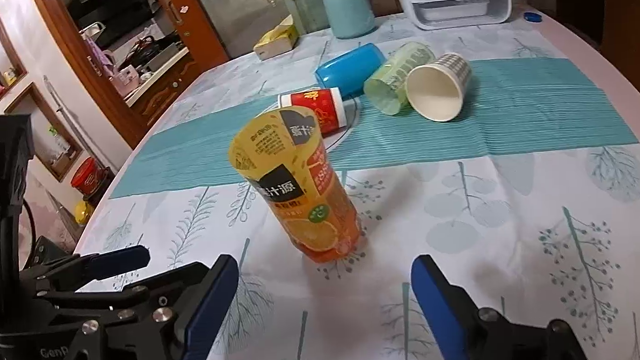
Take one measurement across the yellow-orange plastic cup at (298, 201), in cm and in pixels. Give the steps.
Physical span: about 12.9 cm
Edges: (262, 114), (324, 262)
Span in pixels = sqrt((324 - 262)^2 + (262 - 114)^2) = 160 px
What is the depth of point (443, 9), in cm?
46.1
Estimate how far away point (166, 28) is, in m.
1.918
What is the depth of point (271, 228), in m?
0.287
